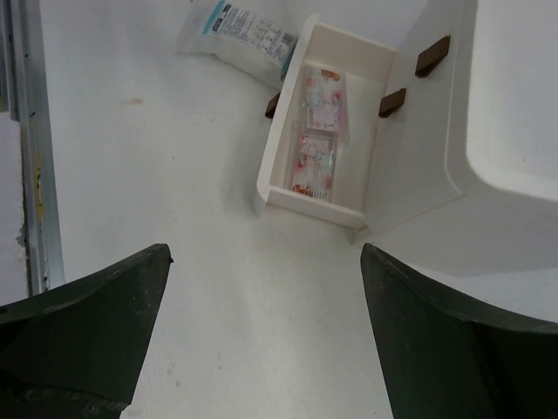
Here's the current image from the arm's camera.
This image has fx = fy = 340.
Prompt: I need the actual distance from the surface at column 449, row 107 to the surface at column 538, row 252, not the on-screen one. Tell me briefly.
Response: approx 16.3 cm

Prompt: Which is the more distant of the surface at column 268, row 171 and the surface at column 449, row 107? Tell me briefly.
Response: The surface at column 268, row 171 is further.

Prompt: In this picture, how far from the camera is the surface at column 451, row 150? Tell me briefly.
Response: It's about 23.4 cm away.

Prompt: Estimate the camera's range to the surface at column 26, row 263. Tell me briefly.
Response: Depth: 38.9 cm.

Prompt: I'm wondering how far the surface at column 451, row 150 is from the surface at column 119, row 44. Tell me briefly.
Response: Somewhere around 46.0 cm.

